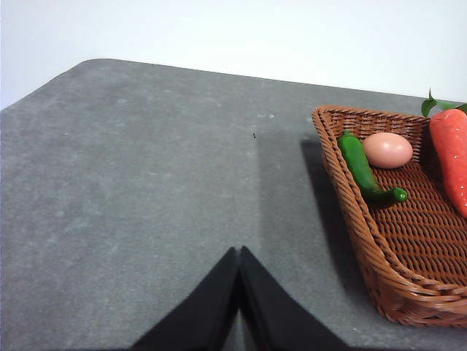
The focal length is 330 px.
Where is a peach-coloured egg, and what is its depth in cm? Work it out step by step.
Pixel: (387, 149)
Edges: (387, 132), (387, 168)
Apparent span = 168 - 132 = 36 px
Physical span ≈ 4.3 cm
Depth = focal length · physical span / apparent span = 330 · 4.3 / 36 = 39.4 cm
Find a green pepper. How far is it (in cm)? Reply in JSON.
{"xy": [363, 170], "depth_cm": 35.0}
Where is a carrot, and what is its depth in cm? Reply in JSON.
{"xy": [451, 157], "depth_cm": 37.2}
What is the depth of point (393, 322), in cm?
24.4
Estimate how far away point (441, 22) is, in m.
0.658
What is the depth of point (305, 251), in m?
0.294
